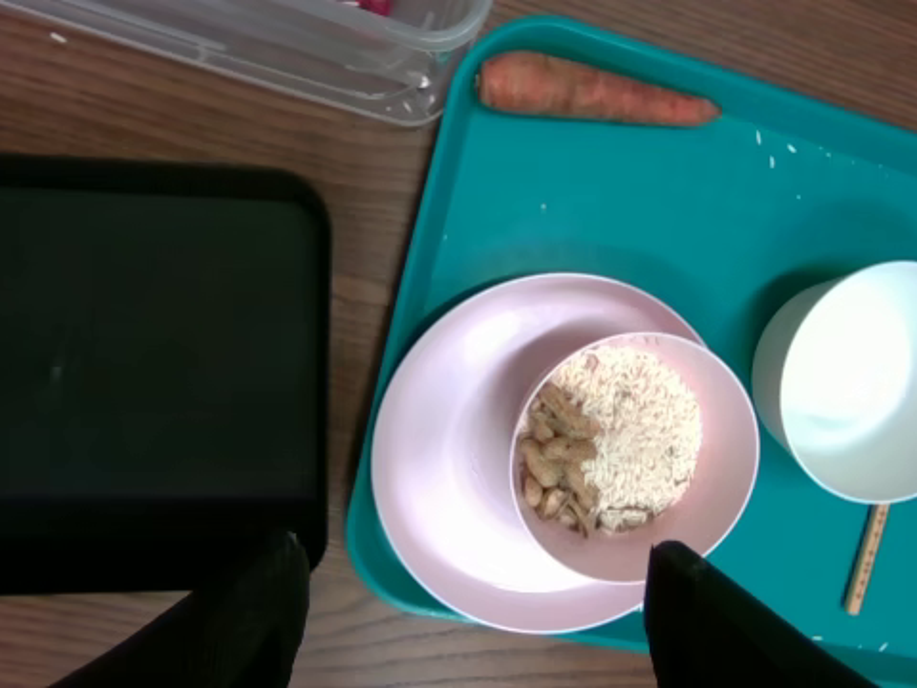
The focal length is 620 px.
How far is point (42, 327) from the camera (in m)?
0.29
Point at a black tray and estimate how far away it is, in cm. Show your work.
Position in the image: (98, 293)
Opposite edges: (98, 161), (98, 589)
Size in the image = 589 − 161 = 428 px
Physical size ≈ 19.9 cm
Distance = focal length × physical size / size in the image = 620 × 19.9 / 428 = 28.8 cm
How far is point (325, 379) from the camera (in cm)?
30.9
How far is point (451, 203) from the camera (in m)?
0.31
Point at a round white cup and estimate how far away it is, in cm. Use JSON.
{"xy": [879, 356], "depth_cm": 33.9}
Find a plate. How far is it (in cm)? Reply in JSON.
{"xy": [470, 369], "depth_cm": 30.7}
